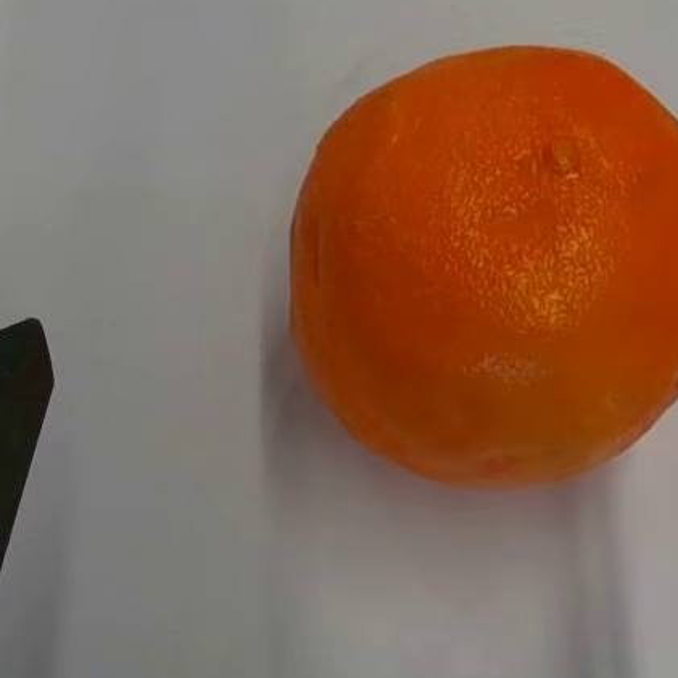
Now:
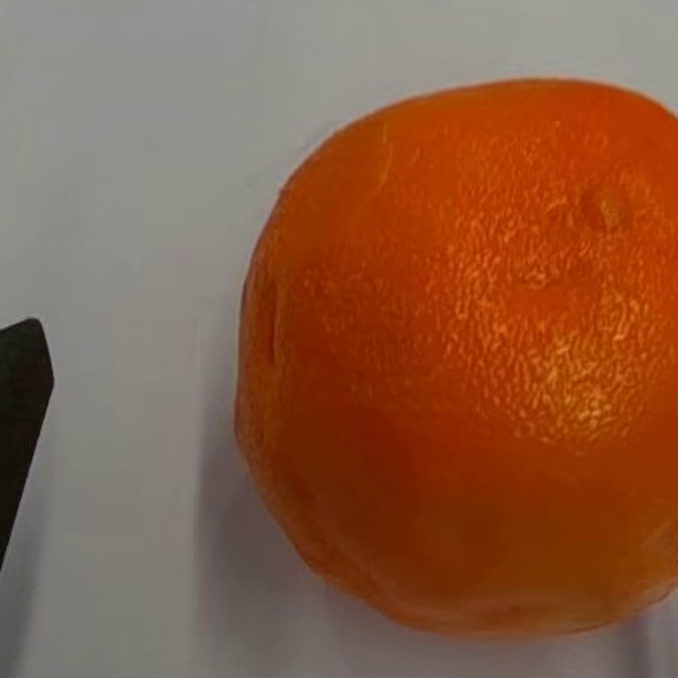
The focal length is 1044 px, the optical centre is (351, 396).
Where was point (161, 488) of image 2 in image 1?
[229, 381]
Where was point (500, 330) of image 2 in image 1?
[483, 253]
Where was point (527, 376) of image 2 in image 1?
[504, 285]
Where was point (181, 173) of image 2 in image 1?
[227, 117]
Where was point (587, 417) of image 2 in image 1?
[548, 314]
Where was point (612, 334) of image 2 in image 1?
[567, 252]
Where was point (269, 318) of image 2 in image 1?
[312, 247]
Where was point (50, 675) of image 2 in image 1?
[154, 528]
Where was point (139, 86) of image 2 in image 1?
[187, 41]
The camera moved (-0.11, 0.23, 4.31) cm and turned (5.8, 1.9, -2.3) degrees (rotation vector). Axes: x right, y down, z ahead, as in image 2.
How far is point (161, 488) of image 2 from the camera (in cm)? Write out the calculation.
Same point in image 1: (229, 381)
Lens distortion: small
Corrected for the turn = (229, 381) rotated by (-5.8, -1.9, 2.3) degrees = (192, 481)
Parallax in x = 192 - 161 = 31 px
Pixels from centre = 192 - 351 = -159 px
Depth = (focal length * move right - pixels from centre * move ahead) / parallax = (1044 * (-0.11) - (-159) * 4.31) / 31 = (-114.84 - (-685.29)) / 31 = 570.45 / 31 = 18.4 cm
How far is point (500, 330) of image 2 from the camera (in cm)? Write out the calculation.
Same point in image 1: (483, 253)
Lens distortion: small
Corrected for the turn = (483, 253) rotated by (-5.8, -1.9, 2.3) degrees = (450, 365)
Parallax in x = 450 - 500 = -50 px
Pixels from centre = 450 - 351 = 99 px
Depth = (focal length * move right - pixels from centre * move ahead) / parallax = (1044 * (-0.11) - 99 * 4.31) / (-50) = (-114.84 - 426.69) / (-50) = -541.53 / (-50) = 10.8 cm
